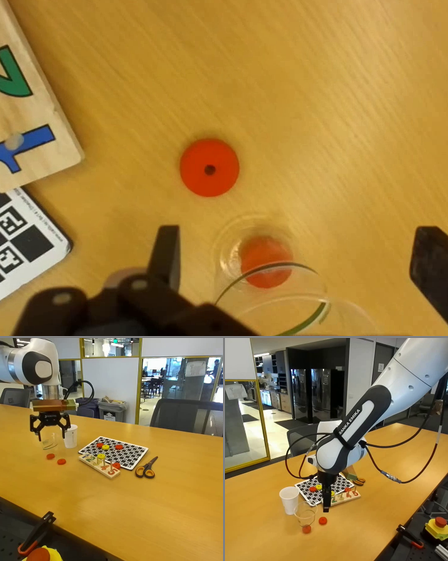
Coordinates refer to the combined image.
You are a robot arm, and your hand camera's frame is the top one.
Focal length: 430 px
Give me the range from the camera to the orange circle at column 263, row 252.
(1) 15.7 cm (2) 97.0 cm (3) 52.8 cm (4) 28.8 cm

(4)

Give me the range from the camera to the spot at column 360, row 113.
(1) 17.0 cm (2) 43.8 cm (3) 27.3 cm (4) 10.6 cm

(3)

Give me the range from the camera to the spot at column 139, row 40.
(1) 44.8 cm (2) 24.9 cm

(2)

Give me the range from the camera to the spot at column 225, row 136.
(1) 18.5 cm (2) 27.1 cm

(2)

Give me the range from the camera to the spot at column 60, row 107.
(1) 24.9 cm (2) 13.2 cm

(1)

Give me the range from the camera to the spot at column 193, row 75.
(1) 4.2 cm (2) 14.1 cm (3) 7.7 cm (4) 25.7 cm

(4)

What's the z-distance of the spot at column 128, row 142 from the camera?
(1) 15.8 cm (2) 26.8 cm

(2)

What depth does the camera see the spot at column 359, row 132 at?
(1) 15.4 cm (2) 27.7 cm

(2)

